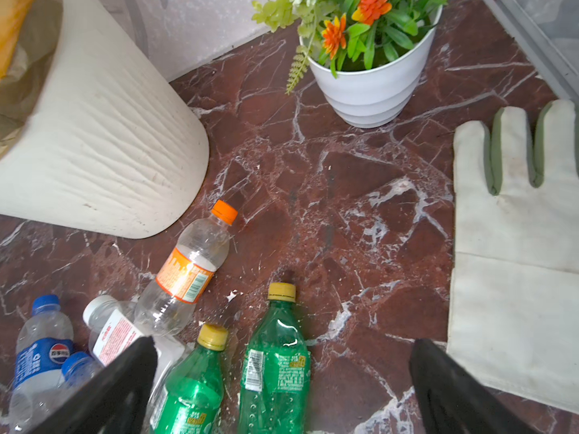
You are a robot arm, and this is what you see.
If someone who confuses left with right were asked to point at the object on the right here, which would they point at, the Pepsi bottle located at (44, 344) or the orange-label bottle located at (183, 279)? the Pepsi bottle
For a viewer looking at a mirror reflection of this photo, which item sits on the right-hand side, the Pepsi bottle located at (44, 344) or the orange-label bottle located at (183, 279)? the Pepsi bottle
